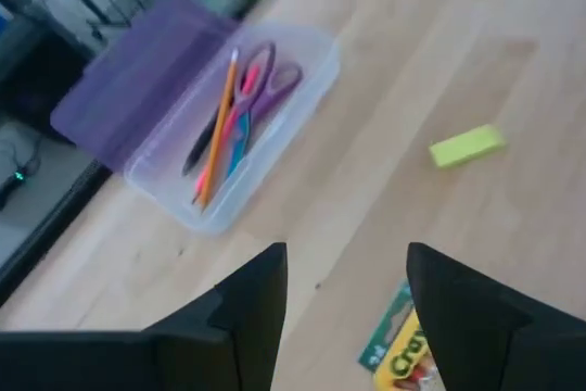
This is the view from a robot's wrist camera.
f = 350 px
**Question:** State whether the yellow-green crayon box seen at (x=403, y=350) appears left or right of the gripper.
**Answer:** Right.

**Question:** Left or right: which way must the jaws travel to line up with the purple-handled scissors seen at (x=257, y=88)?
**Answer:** Left.

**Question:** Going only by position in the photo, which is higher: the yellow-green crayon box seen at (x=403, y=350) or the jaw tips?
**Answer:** The jaw tips.

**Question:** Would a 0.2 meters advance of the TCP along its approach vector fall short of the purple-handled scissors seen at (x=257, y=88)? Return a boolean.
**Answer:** True

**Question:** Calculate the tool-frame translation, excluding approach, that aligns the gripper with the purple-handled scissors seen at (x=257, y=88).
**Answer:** Left by 2.8 inches / up by 1.5 inches.

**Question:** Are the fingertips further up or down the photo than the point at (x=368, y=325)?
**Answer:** Up.

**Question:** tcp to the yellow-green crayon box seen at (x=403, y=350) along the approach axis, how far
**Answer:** 2.2 inches.

